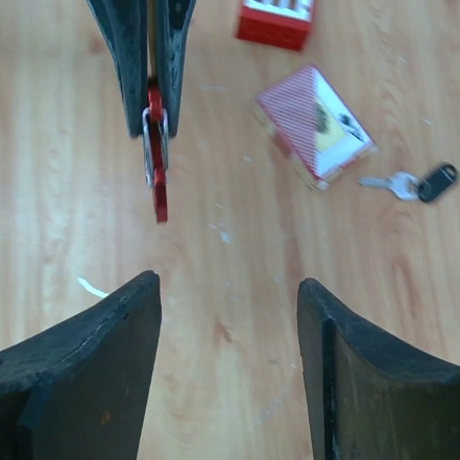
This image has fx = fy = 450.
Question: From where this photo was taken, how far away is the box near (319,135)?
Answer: I'd estimate 37.2cm.

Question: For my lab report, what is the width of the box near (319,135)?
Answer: Around 9.0cm, I'd say.

